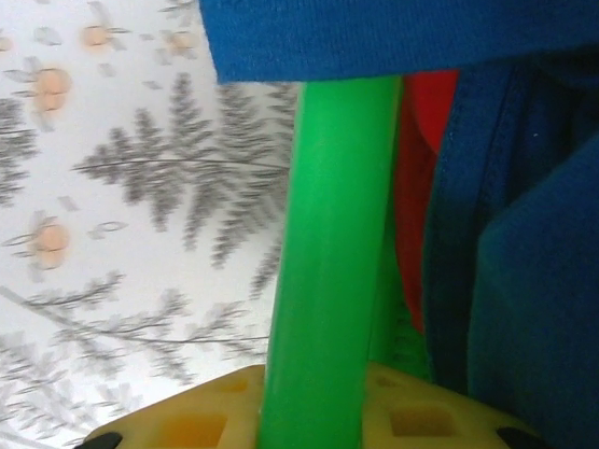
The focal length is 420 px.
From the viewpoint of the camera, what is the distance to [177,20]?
0.541 feet

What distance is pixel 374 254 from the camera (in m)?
0.06

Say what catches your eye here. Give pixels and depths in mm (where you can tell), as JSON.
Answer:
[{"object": "red cloth", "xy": [422, 180]}, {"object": "blue t-shirt", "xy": [406, 18], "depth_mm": 57}]

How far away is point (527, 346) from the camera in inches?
2.49

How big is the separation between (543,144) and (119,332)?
0.482 ft

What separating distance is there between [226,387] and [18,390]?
0.12 metres

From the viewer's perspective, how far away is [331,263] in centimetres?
6.2

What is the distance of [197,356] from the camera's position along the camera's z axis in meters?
0.16

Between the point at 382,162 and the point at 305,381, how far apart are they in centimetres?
3.5

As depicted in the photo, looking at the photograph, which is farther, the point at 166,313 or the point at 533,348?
the point at 166,313

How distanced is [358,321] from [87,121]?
14.2cm

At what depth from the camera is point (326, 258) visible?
0.205 feet

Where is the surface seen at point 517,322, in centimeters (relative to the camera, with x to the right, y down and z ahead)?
(3.4, 1.5, 6.5)

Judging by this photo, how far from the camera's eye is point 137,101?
0.16 meters

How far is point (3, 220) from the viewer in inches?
6.09

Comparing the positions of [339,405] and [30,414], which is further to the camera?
[30,414]

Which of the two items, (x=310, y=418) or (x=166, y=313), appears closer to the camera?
(x=310, y=418)

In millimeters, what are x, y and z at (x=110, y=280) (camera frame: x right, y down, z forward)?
(-70, 21, 156)
